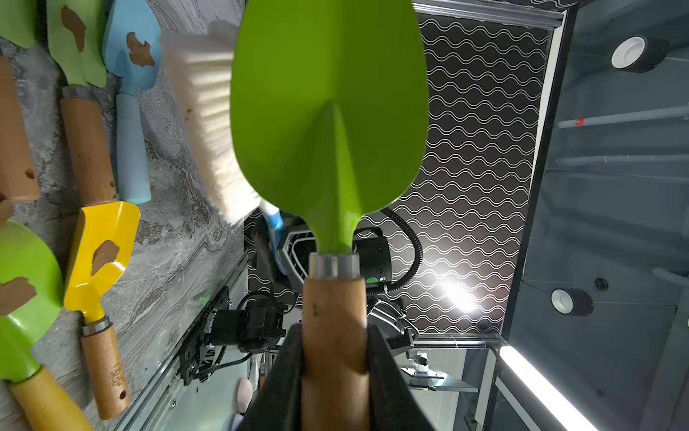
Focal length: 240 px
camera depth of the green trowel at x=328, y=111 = 9 centimeters
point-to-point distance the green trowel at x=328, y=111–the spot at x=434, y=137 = 77 centimeters
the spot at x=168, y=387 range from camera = 37 centimeters
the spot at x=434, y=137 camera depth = 77 centimeters
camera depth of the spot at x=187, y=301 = 41 centimeters
